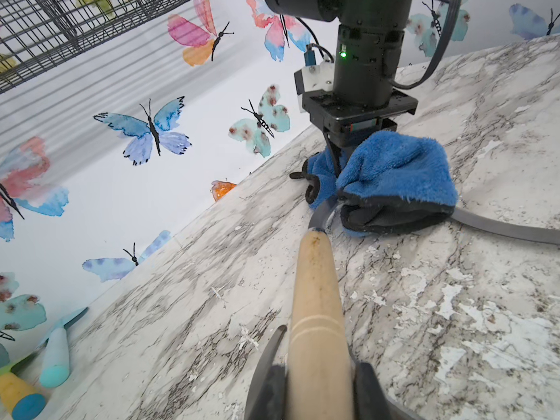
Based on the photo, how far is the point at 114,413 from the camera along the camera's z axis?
254 millimetres

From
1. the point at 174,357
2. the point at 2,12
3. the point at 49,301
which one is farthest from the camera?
the point at 49,301

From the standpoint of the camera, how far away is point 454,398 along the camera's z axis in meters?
0.134

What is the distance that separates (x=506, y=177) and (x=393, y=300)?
0.507ft

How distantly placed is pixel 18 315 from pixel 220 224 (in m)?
0.336

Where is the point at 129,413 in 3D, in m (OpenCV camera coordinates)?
(-0.129, 0.166, 0.245)

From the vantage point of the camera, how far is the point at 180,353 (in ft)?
0.889

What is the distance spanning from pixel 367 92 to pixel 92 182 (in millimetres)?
459

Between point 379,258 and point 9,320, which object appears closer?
point 379,258

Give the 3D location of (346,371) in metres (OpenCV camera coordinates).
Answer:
(0.020, 0.045, 0.078)

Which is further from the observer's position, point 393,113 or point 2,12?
point 2,12

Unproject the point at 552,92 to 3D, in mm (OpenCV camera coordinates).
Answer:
(313, -127, 284)

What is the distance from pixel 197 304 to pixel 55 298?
31.9 cm

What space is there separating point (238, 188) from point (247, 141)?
0.114 metres

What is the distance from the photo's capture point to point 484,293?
16.5cm

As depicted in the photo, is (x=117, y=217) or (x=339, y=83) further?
(x=117, y=217)

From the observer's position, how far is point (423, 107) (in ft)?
1.344

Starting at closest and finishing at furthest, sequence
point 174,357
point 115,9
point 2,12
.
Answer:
point 174,357
point 2,12
point 115,9

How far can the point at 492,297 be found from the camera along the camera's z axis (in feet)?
0.527

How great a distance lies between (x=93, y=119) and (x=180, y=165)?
13.9 centimetres

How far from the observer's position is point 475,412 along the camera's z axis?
0.411 feet

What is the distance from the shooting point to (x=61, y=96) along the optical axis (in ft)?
1.467

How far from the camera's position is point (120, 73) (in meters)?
0.475
